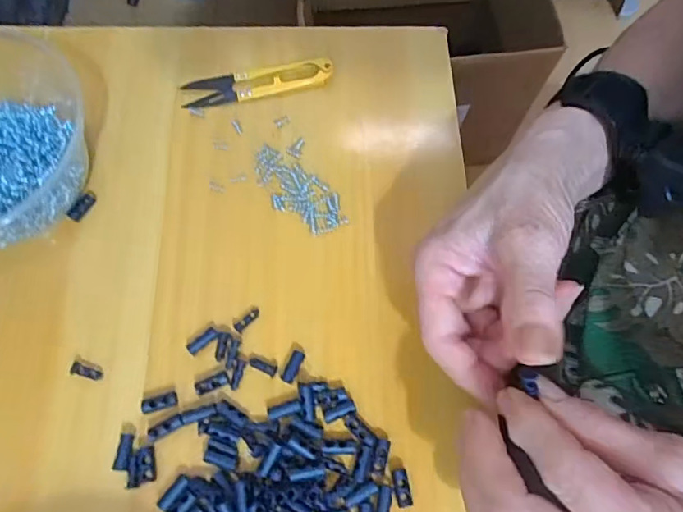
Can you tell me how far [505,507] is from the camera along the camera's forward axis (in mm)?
182

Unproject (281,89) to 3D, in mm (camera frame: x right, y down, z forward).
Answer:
(-42, -117, 351)

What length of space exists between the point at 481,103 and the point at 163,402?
2.125ft

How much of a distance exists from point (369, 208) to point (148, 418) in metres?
0.179

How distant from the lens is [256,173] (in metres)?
0.332

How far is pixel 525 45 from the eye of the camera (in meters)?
0.977

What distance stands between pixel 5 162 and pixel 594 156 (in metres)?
0.349

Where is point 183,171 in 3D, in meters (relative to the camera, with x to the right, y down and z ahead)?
(-0.108, -0.058, 0.343)

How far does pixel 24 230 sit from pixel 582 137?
1.037ft

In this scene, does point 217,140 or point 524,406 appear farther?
point 217,140

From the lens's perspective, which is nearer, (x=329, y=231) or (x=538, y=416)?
(x=538, y=416)

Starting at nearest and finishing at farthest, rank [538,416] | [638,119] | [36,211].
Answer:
[538,416] < [638,119] < [36,211]

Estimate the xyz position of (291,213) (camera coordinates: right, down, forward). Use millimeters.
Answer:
(-32, -27, 319)

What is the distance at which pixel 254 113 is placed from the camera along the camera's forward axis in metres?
0.352

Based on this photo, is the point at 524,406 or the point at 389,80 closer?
the point at 524,406

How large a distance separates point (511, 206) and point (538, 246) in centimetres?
2.5

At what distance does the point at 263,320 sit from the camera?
0.296 m

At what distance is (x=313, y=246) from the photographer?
0.314m

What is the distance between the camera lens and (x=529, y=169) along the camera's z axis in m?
0.238

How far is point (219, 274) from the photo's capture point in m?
0.315

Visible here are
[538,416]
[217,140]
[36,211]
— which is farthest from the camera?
[217,140]

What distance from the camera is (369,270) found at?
1.013 ft

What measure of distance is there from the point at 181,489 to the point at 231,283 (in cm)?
11.7
